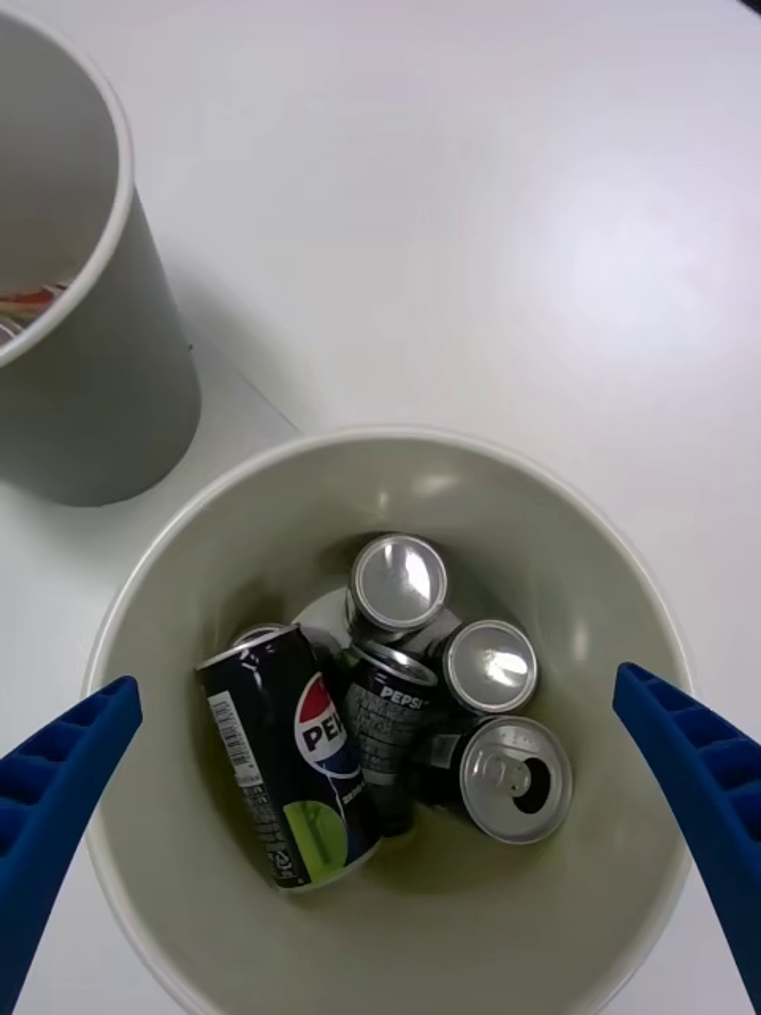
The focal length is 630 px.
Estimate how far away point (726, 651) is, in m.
0.436
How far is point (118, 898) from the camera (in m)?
0.189
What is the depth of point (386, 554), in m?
0.325
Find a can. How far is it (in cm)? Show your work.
Location: (289, 752)
Edges: (249, 642), (337, 876)
Apparent size = sqrt((337 - 249)^2 + (876 - 642)^2) = 250 px
Real size ≈ 10.3 cm
Depth = focal length * real size / apparent size = 630 * 10.3 / 250 = 26.0 cm
